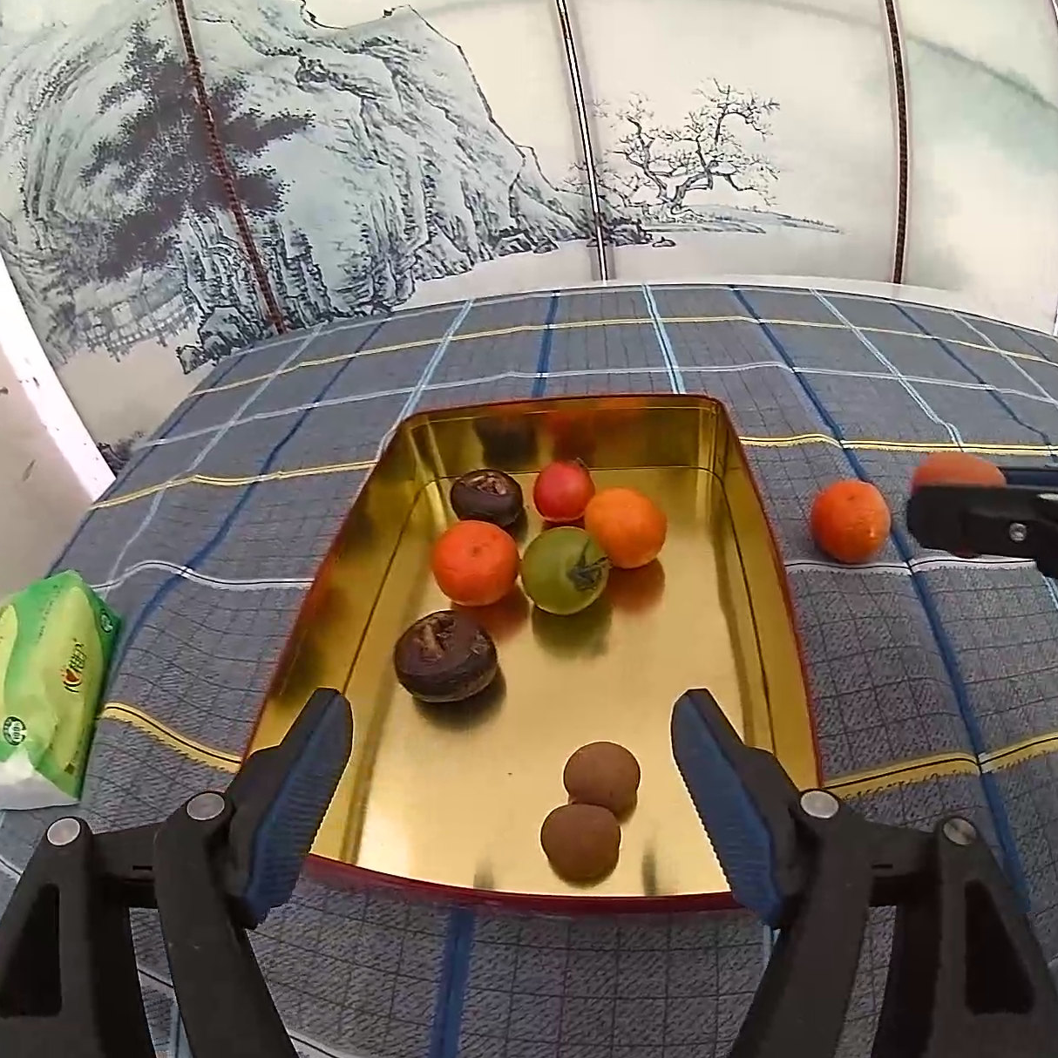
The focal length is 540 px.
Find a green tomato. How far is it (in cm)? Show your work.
Position in the image: (564, 571)
Edge pixels: (531, 600), (595, 540)
Span in the image = sqrt((595 - 531)^2 + (600 - 540)^2) = 88 px
Physical span: about 3.6 cm
Distance = focal length * physical span / span in the image = 540 * 3.6 / 88 = 22.1 cm
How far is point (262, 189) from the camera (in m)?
0.562
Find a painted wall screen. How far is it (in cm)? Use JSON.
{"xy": [516, 139], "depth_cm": 55.8}
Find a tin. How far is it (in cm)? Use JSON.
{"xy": [767, 593], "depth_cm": 18.9}
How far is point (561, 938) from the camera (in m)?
0.141
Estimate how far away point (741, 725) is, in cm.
18.4
